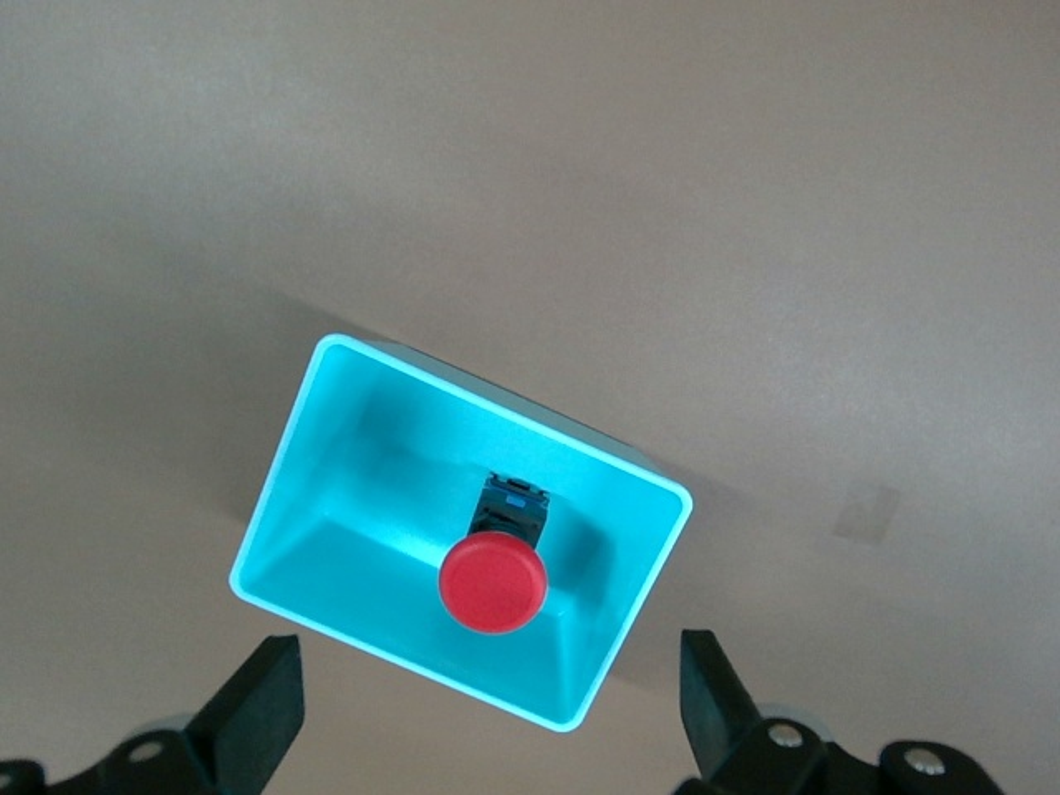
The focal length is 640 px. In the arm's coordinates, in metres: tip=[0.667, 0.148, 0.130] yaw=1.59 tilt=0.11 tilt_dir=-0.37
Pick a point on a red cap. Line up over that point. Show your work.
Red cap: pixel (492, 583)
Where the gripper would land: (513, 546)
Offset right in the image ≈ -0.007 m
Offset up in the image ≈ -0.012 m
Image right, in the arm's axes = (cos(yaw), sin(yaw)) = (cos(1.59), sin(1.59)) = (-0.019, 1.000)
Image up, in the arm's axes = (-sin(yaw), cos(yaw)) = (-1.000, -0.019)
Move = offset right * image right + offset up * image up = -0.007 * (-0.019, 1.000) + (-0.012) * (-1.000, -0.019) = (0.012, -0.007) m
Target = tip + move = (0.667, 0.148) + (0.012, -0.007) = (0.679, 0.141) m
Distance to move = sqrt(0.012^2 + (-0.007)^2) = 0.014 m
Lined up before moving (within 0.02 m)? 0.014 < 0.02, so yes
